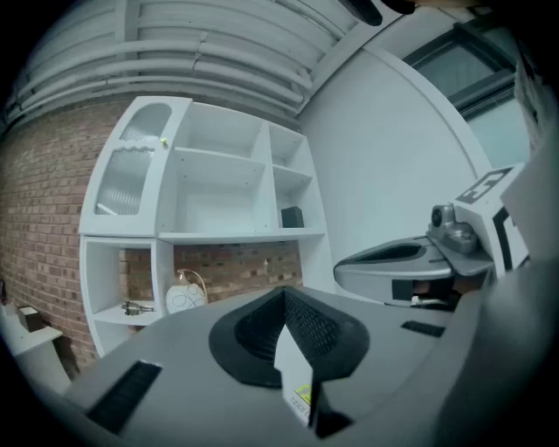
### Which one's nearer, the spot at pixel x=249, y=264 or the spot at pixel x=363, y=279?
spot at pixel x=363, y=279

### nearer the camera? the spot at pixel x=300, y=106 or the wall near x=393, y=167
wall near x=393, y=167

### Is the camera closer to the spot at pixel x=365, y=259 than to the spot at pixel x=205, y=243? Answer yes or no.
Yes

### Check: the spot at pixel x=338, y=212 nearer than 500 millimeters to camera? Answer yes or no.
No

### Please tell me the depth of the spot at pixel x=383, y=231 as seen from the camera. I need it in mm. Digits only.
673

